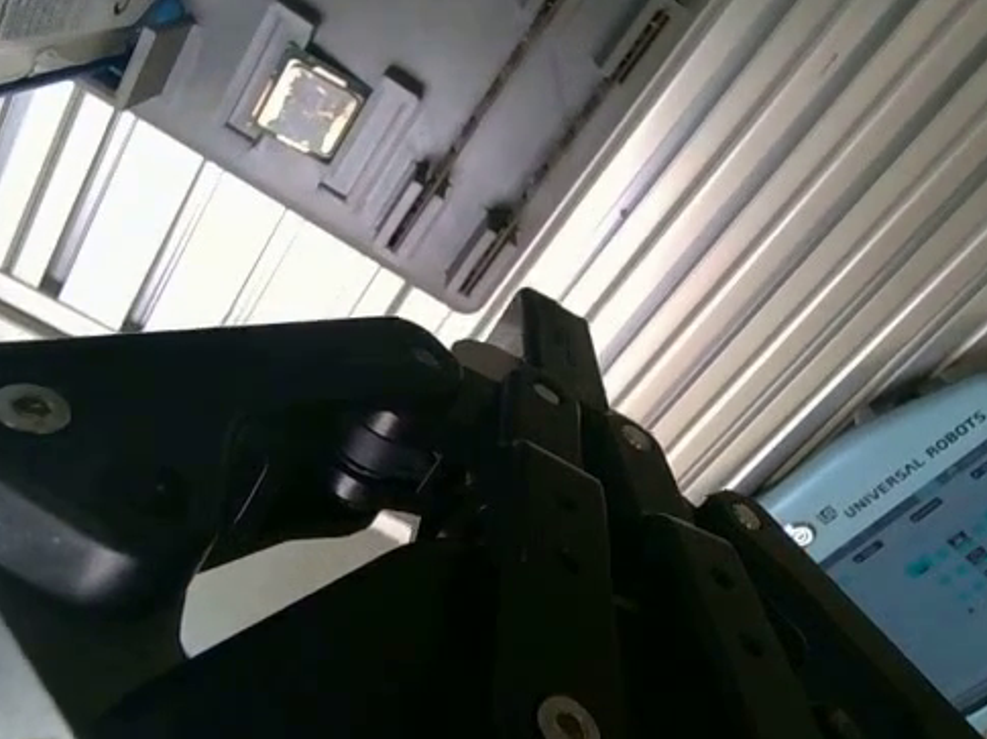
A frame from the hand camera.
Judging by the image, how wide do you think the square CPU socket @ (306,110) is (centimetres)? 3.3 centimetres
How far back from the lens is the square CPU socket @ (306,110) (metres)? 0.318 metres
